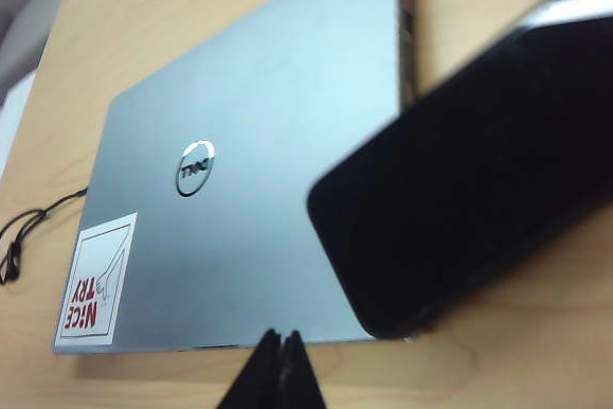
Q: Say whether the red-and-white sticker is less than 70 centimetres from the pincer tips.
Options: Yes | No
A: Yes
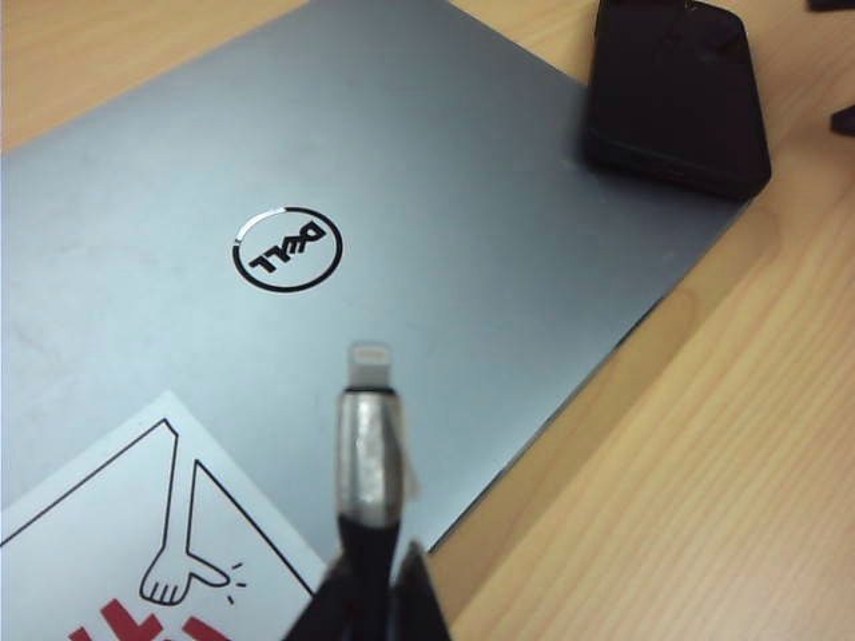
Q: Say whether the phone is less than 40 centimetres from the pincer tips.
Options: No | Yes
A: Yes
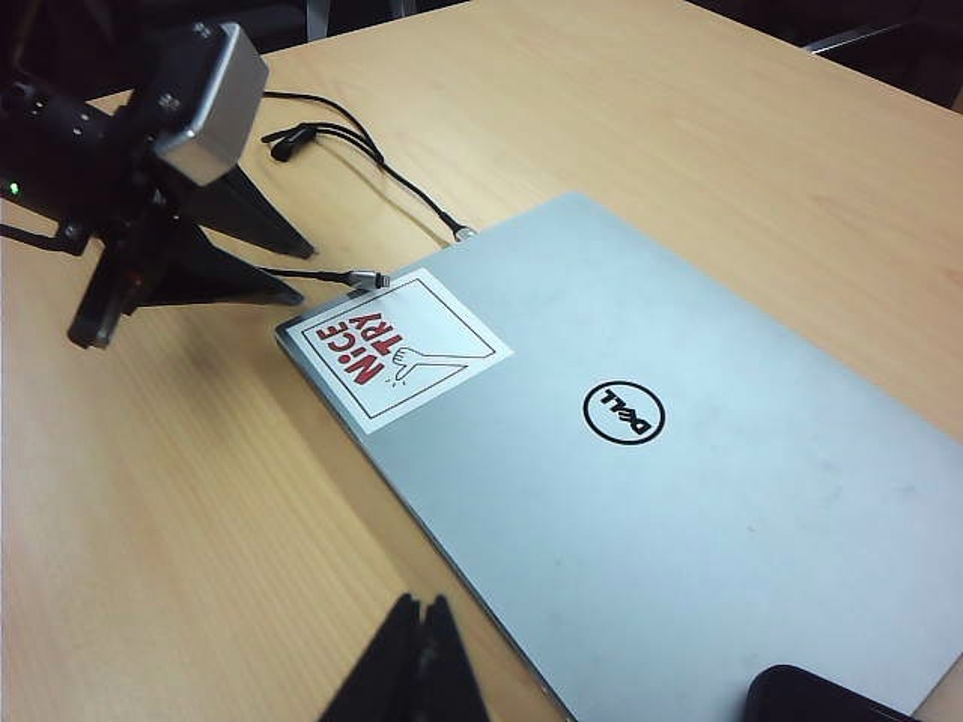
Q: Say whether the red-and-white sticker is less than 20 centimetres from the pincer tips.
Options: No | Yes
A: No
